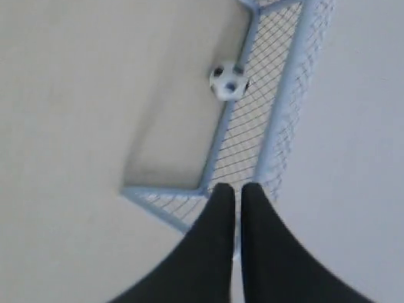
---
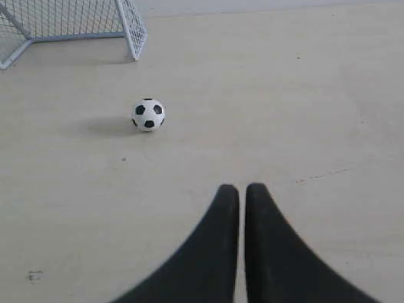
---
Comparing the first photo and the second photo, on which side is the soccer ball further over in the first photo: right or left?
Right
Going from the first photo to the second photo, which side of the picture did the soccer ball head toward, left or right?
Left
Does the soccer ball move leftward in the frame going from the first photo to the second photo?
Yes
